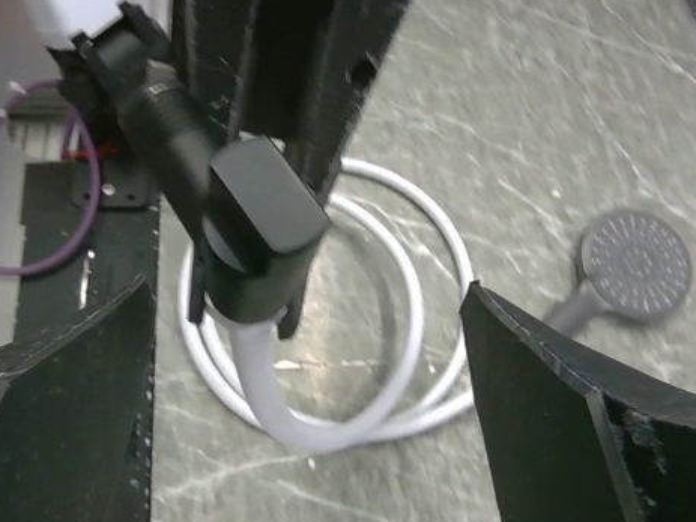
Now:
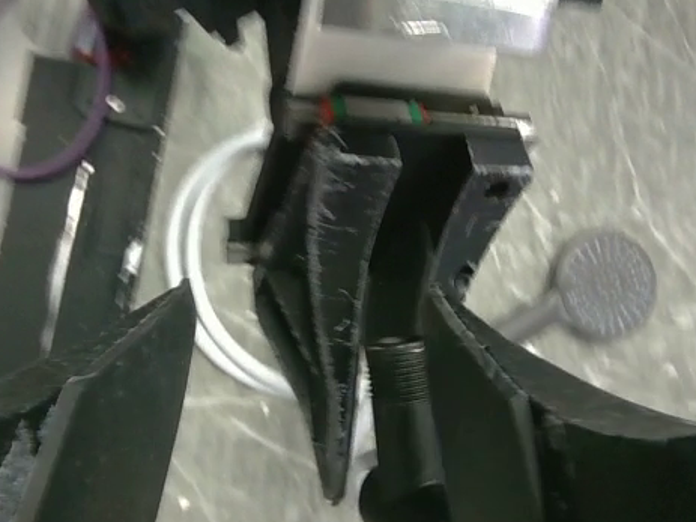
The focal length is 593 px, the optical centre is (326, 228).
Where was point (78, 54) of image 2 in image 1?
[68, 155]
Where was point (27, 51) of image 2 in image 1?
[23, 164]
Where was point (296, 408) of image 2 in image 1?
[344, 456]
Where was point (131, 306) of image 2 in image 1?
[153, 380]
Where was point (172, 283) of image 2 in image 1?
[189, 348]
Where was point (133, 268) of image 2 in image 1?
hidden
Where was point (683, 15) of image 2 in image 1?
[626, 14]
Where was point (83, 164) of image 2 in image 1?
[88, 254]
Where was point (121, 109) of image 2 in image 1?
[112, 192]
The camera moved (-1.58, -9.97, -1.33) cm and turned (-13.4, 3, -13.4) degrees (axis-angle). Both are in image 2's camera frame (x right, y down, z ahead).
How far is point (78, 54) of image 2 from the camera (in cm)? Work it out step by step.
In image 1: (68, 155)
Lens distortion: small
With the camera's turn undone = (68, 155) rotated by (13.4, -3, 13.4) degrees = (54, -65)
Disparity in y = -65 - 54 = -119 px
Pixels from centre = -65 - 228 = -293 px
Depth = (focal length * move down - pixels from centre * move ahead) / disparity = (593 * (-9.97) - (-293) * (-1.33)) / (-119) = (-5912.21 - 389.69) / (-119) = -6301.9 / (-119) = 53.0 cm
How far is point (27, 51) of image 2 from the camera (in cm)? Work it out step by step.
In image 1: (23, 164)
Lens distortion: small
With the camera's turn undone = (23, 164) rotated by (13.4, -3, 13.4) degrees = (2, -67)
Disparity in y = -67 - 51 = -118 px
Pixels from centre = -67 - 228 = -295 px
Depth = (focal length * move down - pixels from centre * move ahead) / disparity = (593 * (-9.97) - (-295) * (-1.33)) / (-118) = (-5912.21 - 392.35) / (-118) = -6304.56 / (-118) = 53.4 cm
